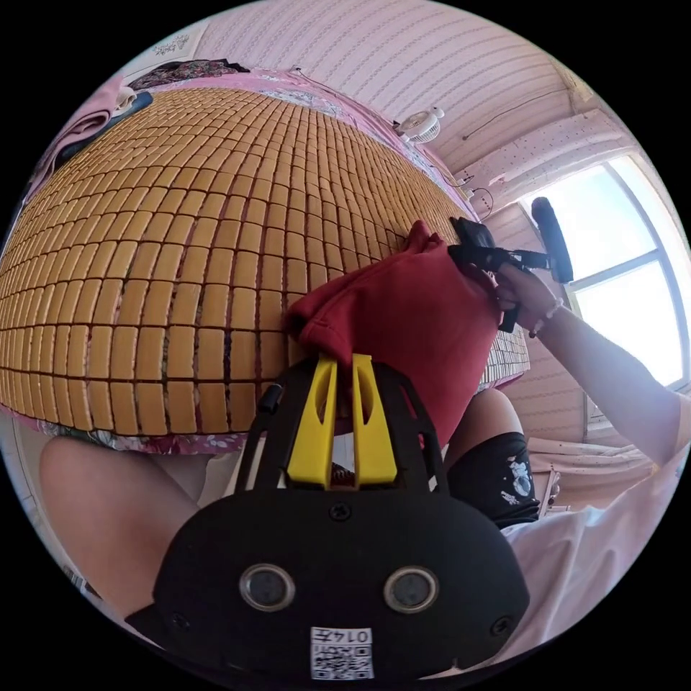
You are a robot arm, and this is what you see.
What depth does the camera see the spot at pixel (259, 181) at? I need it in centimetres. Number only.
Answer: 19.9
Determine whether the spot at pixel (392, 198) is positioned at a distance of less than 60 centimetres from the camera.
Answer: Yes
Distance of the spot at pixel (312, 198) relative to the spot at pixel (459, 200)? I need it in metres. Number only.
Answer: 1.263
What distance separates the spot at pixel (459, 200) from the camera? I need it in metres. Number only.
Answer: 0.946
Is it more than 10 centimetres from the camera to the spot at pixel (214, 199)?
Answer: Yes
